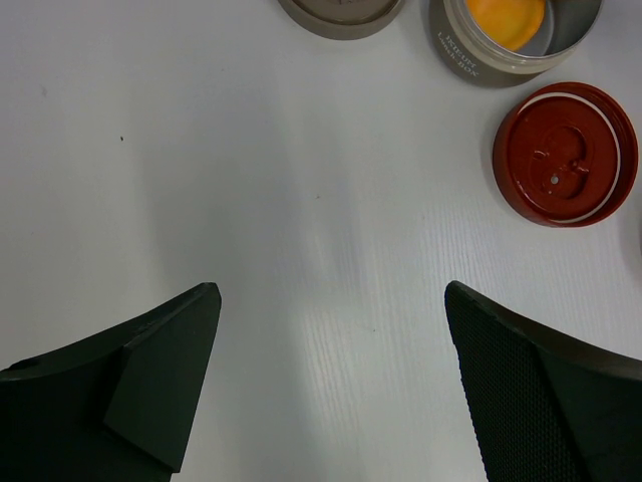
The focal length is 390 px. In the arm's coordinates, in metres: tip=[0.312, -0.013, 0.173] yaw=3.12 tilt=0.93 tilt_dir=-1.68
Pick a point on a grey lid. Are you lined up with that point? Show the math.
Grey lid: at (333, 19)
Spot straight below the gripper: (309, 276)
Offset right in the picture ≈ 0.019 m
Offset up in the picture ≈ 0.198 m
Picture right, in the arm's axes = (cos(yaw), sin(yaw)) = (cos(3.12), sin(3.12)) = (-1.000, 0.022)
Picture up, in the arm's axes = (-sin(yaw), cos(yaw)) = (-0.022, -1.000)
Move = offset right × picture right + offset up × picture up = 0.019 × (-1.000, 0.022) + 0.198 × (-0.022, -1.000) = (-0.023, -0.198) m
Target = tip + move = (0.312, -0.013) + (-0.023, -0.198) = (0.289, -0.211) m
Distance to move = √((-0.023)² + (-0.198)²) = 0.199 m
Lined up (within 0.02 m)? 0.199 ≥ 0.02, so no
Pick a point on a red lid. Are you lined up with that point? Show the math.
Red lid: at (565, 151)
Spot straight below the gripper: (309, 276)
Offset right in the picture ≈ 0.213 m
Offset up in the picture ≈ 0.102 m
Picture right, in the arm's axes = (cos(yaw), sin(yaw)) = (cos(3.12), sin(3.12)) = (-1.000, 0.022)
Picture up, in the arm's axes = (-sin(yaw), cos(yaw)) = (-0.022, -1.000)
Move = offset right × picture right + offset up × picture up = 0.213 × (-1.000, 0.022) + 0.102 × (-0.022, -1.000) = (-0.215, -0.097) m
Target = tip + move = (0.312, -0.013) + (-0.215, -0.097) = (0.097, -0.110) m
Distance to move = √((-0.215)² + (-0.097)²) = 0.236 m
Lined up (within 0.02 m)? 0.236 ≥ 0.02, so no
